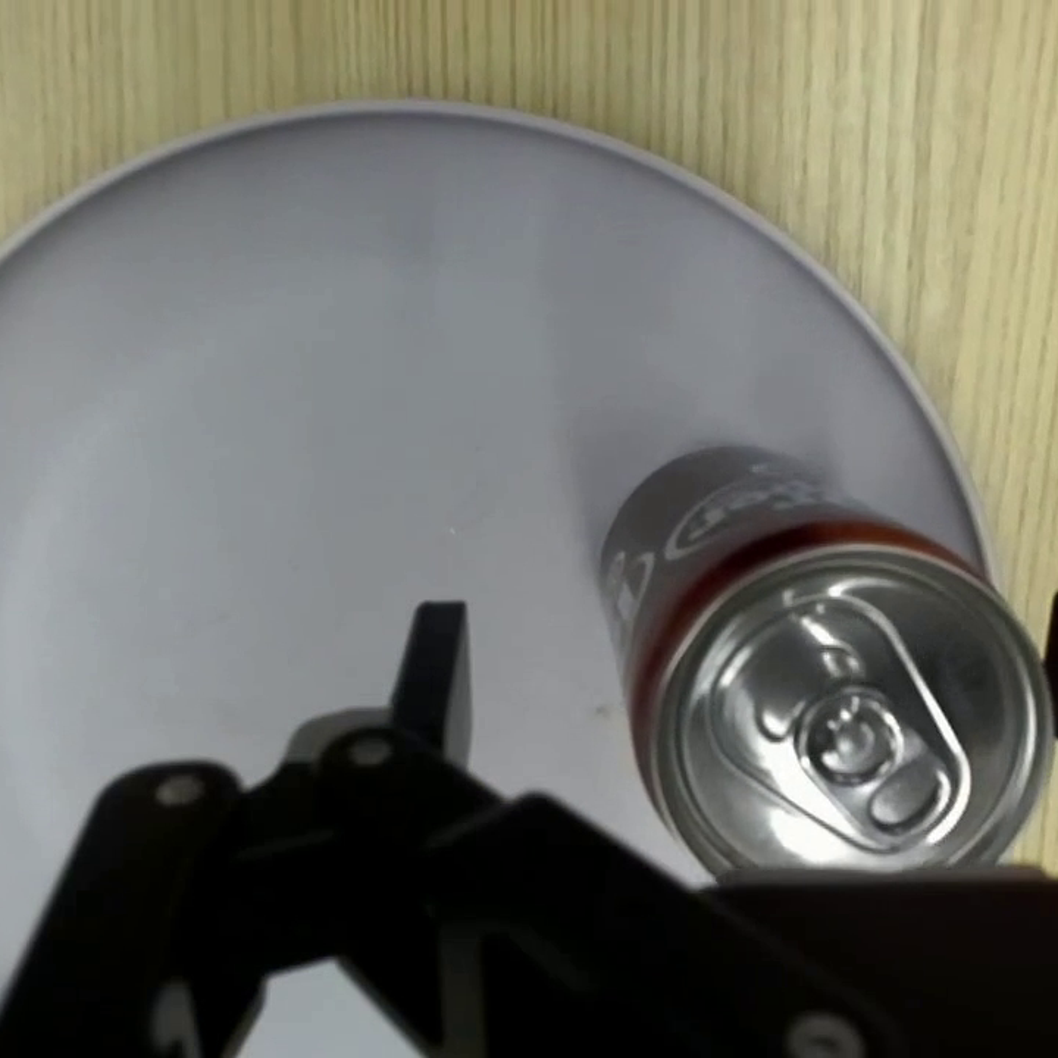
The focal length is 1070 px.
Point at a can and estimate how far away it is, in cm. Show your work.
Position in the image: (836, 692)
Opposite edges: (623, 677), (1028, 637)
Span in pixels = √((1028 - 623)² + (677 - 637)²) = 407 px
Actual span ≈ 5.4 cm
Depth = focal length · actual span / span in pixels = 1070 · 5.4 / 407 = 14.2 cm
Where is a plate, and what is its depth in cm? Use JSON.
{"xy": [294, 398], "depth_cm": 24.0}
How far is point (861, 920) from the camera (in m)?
0.088
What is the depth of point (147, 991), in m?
0.080
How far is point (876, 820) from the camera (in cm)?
14.6
